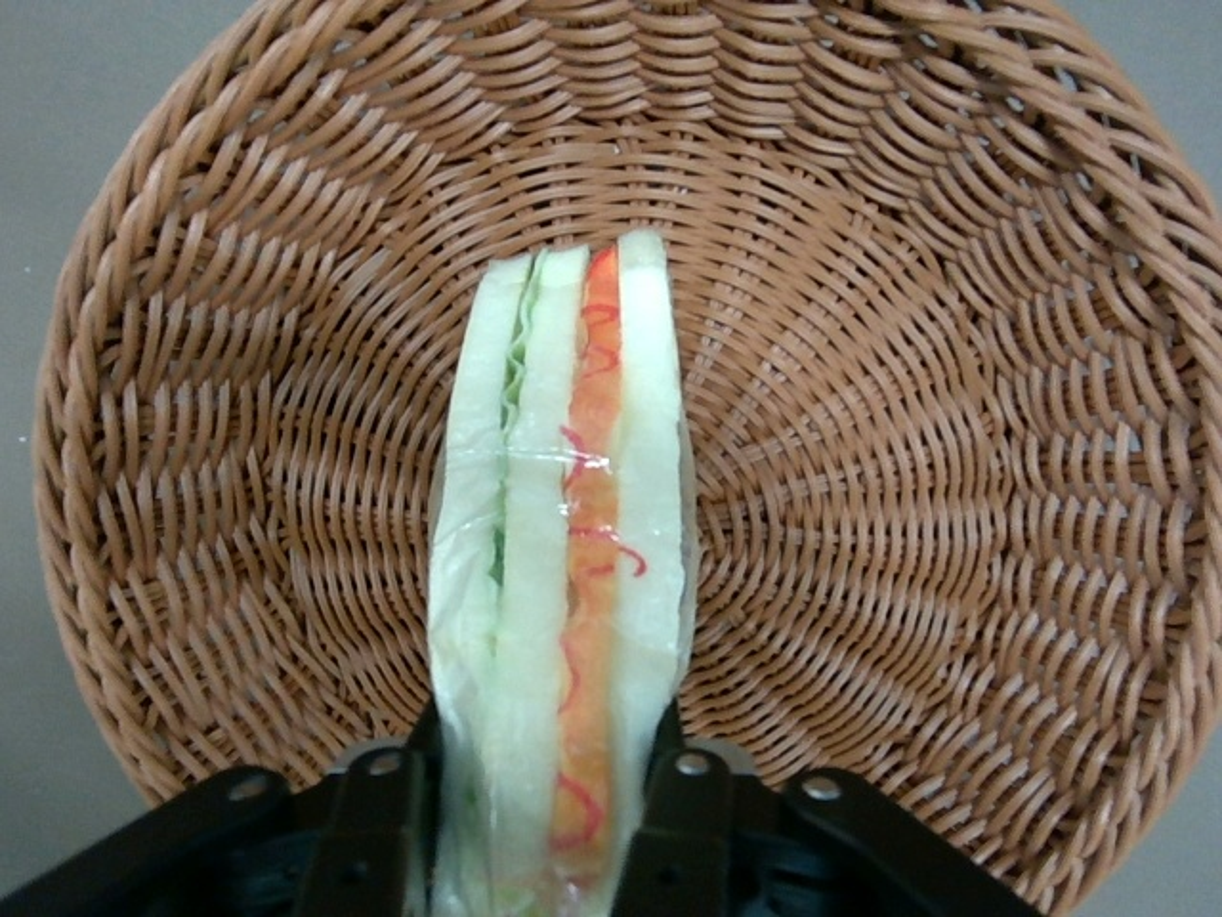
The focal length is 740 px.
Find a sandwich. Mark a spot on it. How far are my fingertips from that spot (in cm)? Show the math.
Where the fingertips would meet: at (561, 705), depth ~ 16.3 cm
Sandwich: at (564, 575), depth ~ 13.8 cm
Forward = object depth - fingertip depth = 13.8 - 16.3 = -2.5 cm
Right of the fingertips ~ 0.2 cm
Down from the fingertips ~ -3.2 cm
Total distance = sqrt(forward**2 + right**2 + down**2) = sqrt((-2.5)**2 + 0.2**2 + (-3.2)**2) = 4.1 cm
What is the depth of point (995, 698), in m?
0.214
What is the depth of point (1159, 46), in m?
0.197
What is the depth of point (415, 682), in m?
0.230
